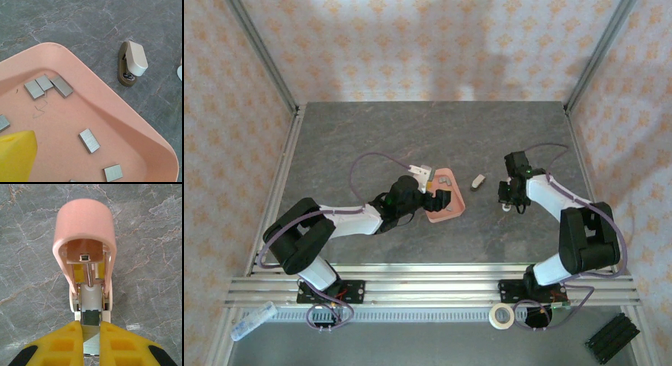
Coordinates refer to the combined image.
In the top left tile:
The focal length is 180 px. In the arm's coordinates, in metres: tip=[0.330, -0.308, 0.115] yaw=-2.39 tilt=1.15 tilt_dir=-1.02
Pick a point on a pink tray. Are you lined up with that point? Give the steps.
Pink tray: at (115, 113)
Where the gripper would land if it went straight down: (66, 170)
Error right in the picture ≈ 0.039 m
Error up in the picture ≈ 0.053 m
Picture right, in the arm's axes = (cos(yaw), sin(yaw)) = (cos(-2.39), sin(-2.39)) = (-0.731, -0.683)
Picture up, in the arm's axes = (-sin(yaw), cos(yaw)) = (0.683, -0.731)
Move = error right · picture right + error up · picture up = 0.039 · (-0.731, -0.683) + 0.053 · (0.683, -0.731) = (0.008, -0.065) m
Goal = tip + move = (0.330, -0.308) + (0.008, -0.065) = (0.338, -0.373) m
Length of the move = √(0.008² + (-0.065)²) = 0.065 m
Lined up (within 0.02 m)? 0.065 ≥ 0.02, so no
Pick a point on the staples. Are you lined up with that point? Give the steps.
Staples: at (48, 85)
Where the gripper would land if it went straight down: (66, 170)
Error right in the picture ≈ -0.034 m
Error up in the picture ≈ 0.080 m
Picture right, in the arm's axes = (cos(yaw), sin(yaw)) = (cos(-2.39), sin(-2.39)) = (-0.731, -0.683)
Picture up, in the arm's axes = (-sin(yaw), cos(yaw)) = (0.683, -0.731)
Move = error right · picture right + error up · picture up = -0.034 · (-0.731, -0.683) + 0.080 · (0.683, -0.731) = (0.079, -0.035) m
Goal = tip + move = (0.330, -0.308) + (0.079, -0.035) = (0.409, -0.343) m
Length of the move = √(0.079² + (-0.035)²) = 0.086 m
Lined up (within 0.02 m)? 0.086 ≥ 0.02, so no
